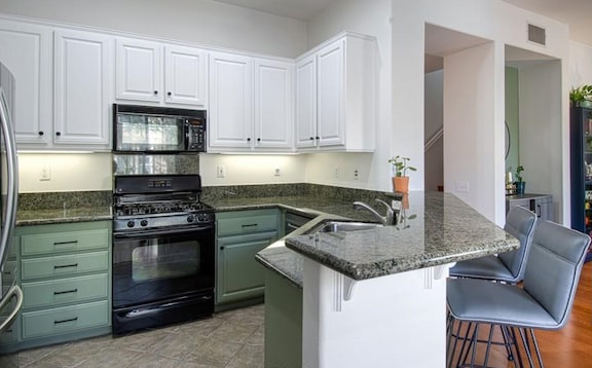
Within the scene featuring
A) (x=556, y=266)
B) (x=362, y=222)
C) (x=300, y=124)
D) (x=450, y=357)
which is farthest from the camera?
(x=300, y=124)

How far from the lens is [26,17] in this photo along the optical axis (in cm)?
264

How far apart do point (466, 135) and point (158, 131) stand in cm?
313

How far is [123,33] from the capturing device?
9.68ft

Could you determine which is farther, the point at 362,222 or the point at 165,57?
the point at 165,57

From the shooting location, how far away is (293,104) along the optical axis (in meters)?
3.75

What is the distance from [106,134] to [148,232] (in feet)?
2.94

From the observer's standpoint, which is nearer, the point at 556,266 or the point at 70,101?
the point at 556,266

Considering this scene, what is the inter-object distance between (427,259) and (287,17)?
12.1ft

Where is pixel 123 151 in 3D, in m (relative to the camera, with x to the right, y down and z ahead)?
(-1.42, -0.27, 2.99)

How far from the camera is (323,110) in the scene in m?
3.32

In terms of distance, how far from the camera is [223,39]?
145 inches

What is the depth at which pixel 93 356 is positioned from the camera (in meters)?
2.44

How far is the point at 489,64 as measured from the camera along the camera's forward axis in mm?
3720

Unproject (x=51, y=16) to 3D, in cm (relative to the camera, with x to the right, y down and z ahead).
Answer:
(-202, -138, 296)

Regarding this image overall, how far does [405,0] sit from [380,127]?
3.54 ft

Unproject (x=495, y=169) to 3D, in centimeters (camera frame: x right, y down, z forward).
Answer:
(200, -15, 371)

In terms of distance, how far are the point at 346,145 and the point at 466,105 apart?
1.75m

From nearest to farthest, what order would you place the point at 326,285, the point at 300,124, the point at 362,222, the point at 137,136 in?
the point at 326,285
the point at 362,222
the point at 137,136
the point at 300,124

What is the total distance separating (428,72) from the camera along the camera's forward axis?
228 inches

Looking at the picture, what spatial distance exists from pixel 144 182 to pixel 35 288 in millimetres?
1093

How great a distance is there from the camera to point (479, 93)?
3819 mm

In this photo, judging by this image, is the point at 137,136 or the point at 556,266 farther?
the point at 137,136
